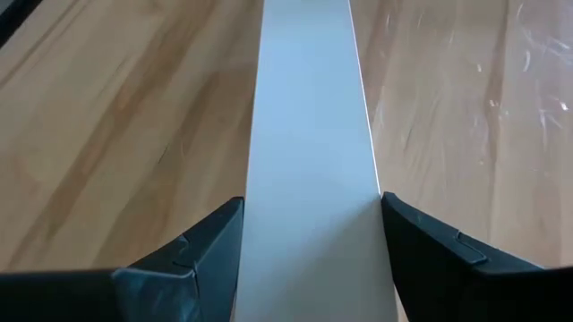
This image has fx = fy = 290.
Operator: is the point at (237, 274) nearer to camera compared to the point at (500, 116)
Yes or no?
Robot: Yes
Operator: Depth reading at the point at (412, 73)? No need to be exact.
Robot: ~22 cm
Operator: 20 cm — is the point at (352, 116) closer than that to the camera? Yes or no?
Robot: Yes
Operator: Report the depth value at the point at (438, 17). No need to be exact.
Robot: ~24 cm
Operator: How far are the point at (237, 274) and the point at (438, 17) from each other? No need to be exact.
Robot: ~26 cm
Operator: Range to the point at (213, 253)? No need to be exact.
Robot: ~7 cm
Operator: What's the depth of the point at (90, 72) in this frame? No need to be exact.
Robot: ~21 cm
Operator: If I drew a straight line from the point at (90, 72) to the point at (213, 253), how long would it be? No need to be exact.
Robot: ~20 cm
